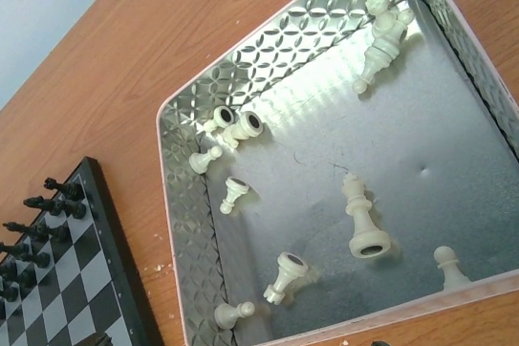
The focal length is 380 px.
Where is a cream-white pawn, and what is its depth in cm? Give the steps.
Position in the image: (227, 314)
Endpoints: (214, 316), (251, 315)
Size in pixels = √((251 − 214)² + (316 − 315)²) = 37 px
Real size ≈ 2.2 cm
Distance = focal length × real size / size in pixels = 380 × 2.2 / 37 = 22.6 cm
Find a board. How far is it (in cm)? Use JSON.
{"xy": [89, 291], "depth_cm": 30.9}
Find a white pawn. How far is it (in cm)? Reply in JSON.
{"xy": [292, 268], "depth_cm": 20.2}
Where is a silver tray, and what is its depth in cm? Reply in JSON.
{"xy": [440, 142], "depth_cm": 18.7}
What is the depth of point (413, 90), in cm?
20.0
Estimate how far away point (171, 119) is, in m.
0.262
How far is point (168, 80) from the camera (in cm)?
33.7
